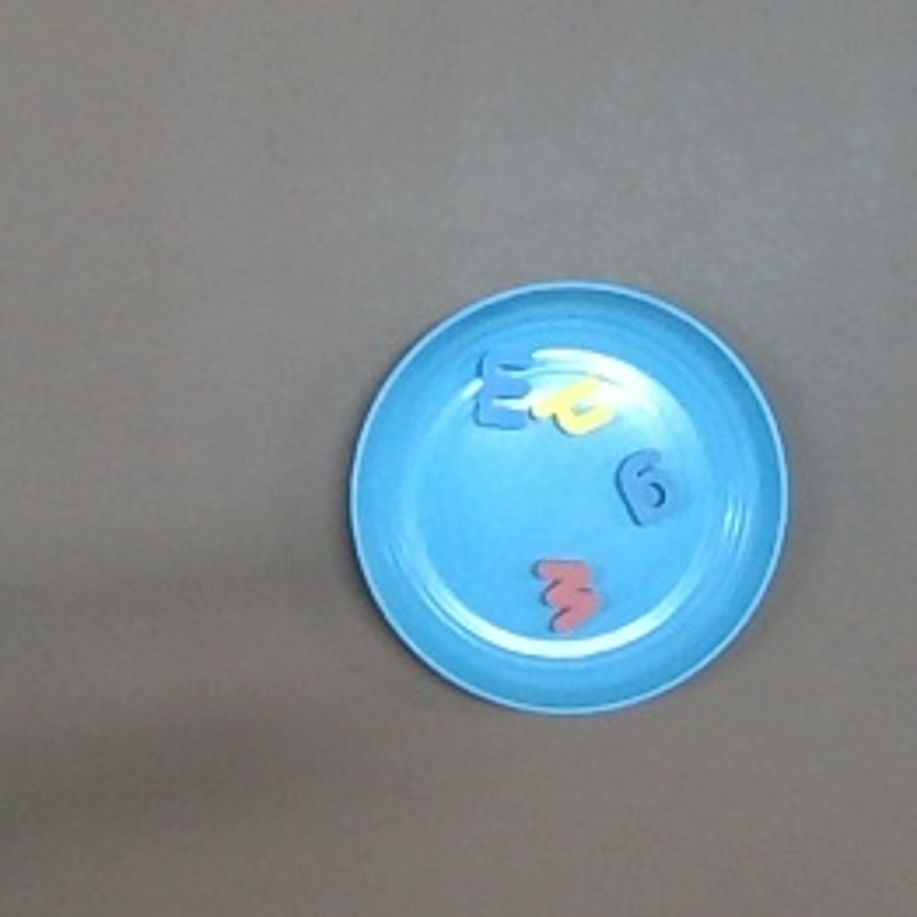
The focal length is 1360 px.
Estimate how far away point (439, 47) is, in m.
0.62
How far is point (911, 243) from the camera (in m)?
0.62
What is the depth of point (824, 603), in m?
0.64
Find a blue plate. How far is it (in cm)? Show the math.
Pixel: (572, 491)
Edge pixels: (416, 650), (723, 344)
Size in the image = √((723 − 416)² + (650 − 344)²) = 433 px
True size ≈ 19.7 cm
Distance from the camera = focal length × true size ÷ size in the image = 1360 × 19.7 ÷ 433 = 61.9 cm
